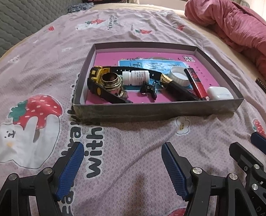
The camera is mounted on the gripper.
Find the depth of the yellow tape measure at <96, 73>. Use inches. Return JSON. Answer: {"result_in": 7.9}
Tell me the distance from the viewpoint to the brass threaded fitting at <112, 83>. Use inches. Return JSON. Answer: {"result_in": 7.8}
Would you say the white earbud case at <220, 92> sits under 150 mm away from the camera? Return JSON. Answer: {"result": false}
